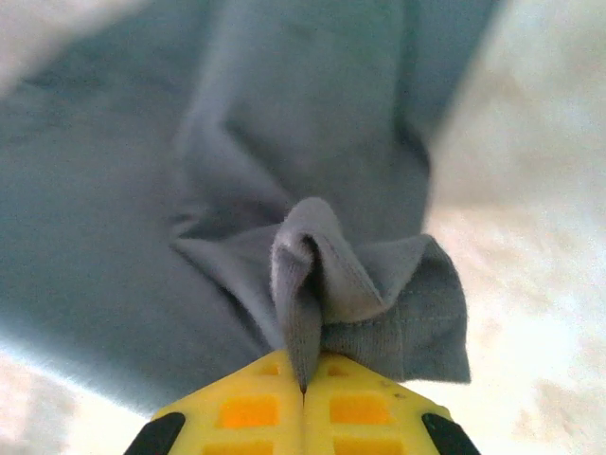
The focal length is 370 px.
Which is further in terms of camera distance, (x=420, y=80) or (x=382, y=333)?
(x=420, y=80)

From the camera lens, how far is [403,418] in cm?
6.2

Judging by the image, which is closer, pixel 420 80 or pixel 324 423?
pixel 324 423

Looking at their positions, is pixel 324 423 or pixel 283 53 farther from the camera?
pixel 283 53

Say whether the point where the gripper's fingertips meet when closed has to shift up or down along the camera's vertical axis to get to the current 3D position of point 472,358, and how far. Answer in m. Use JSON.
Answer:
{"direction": "down", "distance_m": 0.036}

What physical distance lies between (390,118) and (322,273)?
0.592 feet

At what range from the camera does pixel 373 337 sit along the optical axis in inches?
3.96

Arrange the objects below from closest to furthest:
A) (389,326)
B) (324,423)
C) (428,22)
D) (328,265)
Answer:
(324,423), (328,265), (389,326), (428,22)

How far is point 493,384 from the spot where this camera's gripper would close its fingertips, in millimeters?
157

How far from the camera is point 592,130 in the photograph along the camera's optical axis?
0.191m

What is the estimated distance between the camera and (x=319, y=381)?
0.245 feet

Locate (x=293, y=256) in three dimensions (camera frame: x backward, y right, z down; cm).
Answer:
(-8.2, -0.2, 0.5)

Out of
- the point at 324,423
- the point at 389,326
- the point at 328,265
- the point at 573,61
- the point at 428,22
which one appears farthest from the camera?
the point at 428,22

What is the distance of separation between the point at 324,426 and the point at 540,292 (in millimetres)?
183

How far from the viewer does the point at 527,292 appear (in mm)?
198

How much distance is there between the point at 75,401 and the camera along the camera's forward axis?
1.200 feet

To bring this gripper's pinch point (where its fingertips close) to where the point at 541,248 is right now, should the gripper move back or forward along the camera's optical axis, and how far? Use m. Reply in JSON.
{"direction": "forward", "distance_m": 0.104}

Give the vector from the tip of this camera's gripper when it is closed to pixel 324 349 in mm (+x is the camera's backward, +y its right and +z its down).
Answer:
(-1, 5, -6)

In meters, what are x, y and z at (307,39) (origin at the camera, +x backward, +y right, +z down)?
(-0.239, 0.003, -0.124)

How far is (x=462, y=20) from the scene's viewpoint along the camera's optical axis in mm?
226

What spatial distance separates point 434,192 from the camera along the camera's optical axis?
8.87 inches

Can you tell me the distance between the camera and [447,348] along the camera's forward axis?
0.110 meters

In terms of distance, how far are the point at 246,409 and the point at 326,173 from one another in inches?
6.70

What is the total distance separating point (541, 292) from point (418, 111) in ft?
0.414

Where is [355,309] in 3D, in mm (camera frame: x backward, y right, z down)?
(-89, 13, 19)

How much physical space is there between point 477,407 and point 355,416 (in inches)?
6.73

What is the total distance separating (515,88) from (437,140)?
4.9 cm
